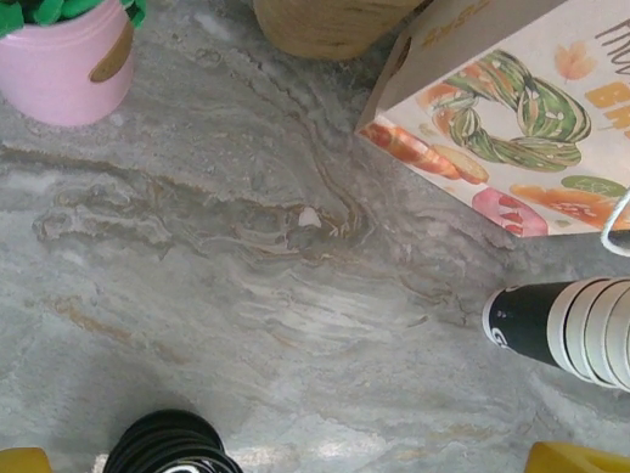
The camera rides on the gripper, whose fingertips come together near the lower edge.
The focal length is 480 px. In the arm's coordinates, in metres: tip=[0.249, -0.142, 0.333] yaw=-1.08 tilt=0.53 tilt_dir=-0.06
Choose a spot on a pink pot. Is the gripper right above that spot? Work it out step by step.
Pink pot: pixel (62, 73)
Going straight down, the gripper lands at: (173, 334)
Error right in the picture ≈ -0.070 m
Error up in the picture ≈ 0.163 m
Picture right, in the arm's axes = (cos(yaw), sin(yaw)) = (cos(-1.08), sin(-1.08)) = (0.471, -0.882)
Picture up, in the arm's axes = (-sin(yaw), cos(yaw)) = (0.882, 0.471)
Move = error right × picture right + error up × picture up = -0.070 × (0.471, -0.882) + 0.163 × (0.882, 0.471) = (0.111, 0.139) m
Goal = tip + move = (0.249, -0.142) + (0.111, 0.139) = (0.360, -0.003) m
Length of the move = √(0.111² + 0.139²) = 0.178 m
Lined up (within 0.02 m)? 0.178 ≥ 0.02, so no
